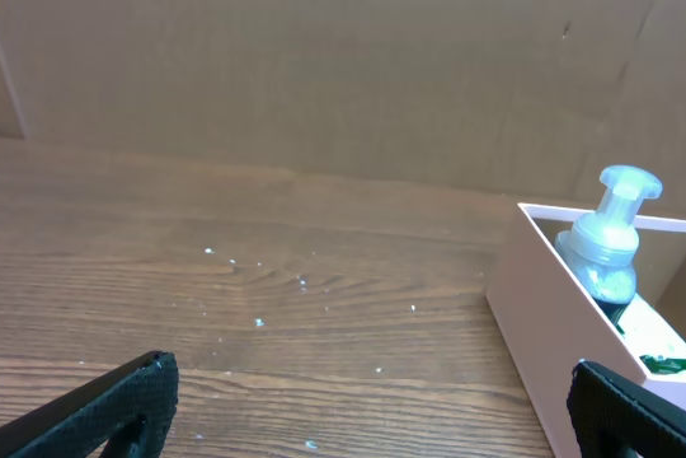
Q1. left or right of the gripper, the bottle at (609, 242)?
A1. Right

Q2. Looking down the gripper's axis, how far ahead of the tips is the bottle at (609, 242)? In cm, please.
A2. 17.1 cm

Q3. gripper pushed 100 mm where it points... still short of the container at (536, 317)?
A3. Yep

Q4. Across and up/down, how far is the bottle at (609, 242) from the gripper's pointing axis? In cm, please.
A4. 15.8 cm to the right, 5.4 cm down

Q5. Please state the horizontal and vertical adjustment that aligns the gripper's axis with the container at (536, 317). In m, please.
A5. 0.122 m to the right, 0.119 m down

